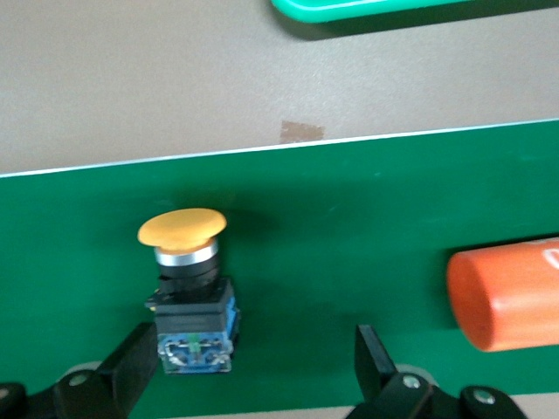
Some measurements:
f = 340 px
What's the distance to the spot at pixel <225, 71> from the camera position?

Approximately 8.8 in.

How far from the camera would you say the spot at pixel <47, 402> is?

3.9 in, roughly.

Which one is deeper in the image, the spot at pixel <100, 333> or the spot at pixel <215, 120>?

The spot at pixel <215, 120>.

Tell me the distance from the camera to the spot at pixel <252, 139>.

It's 9.2 in away.

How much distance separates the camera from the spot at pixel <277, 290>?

About 7.1 in from the camera.

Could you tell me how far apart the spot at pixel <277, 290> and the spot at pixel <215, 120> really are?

Just about 4.9 in.

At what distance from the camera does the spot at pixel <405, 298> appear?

Depth: 7.0 in.

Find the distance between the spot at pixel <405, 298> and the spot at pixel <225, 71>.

roughly 7.1 in

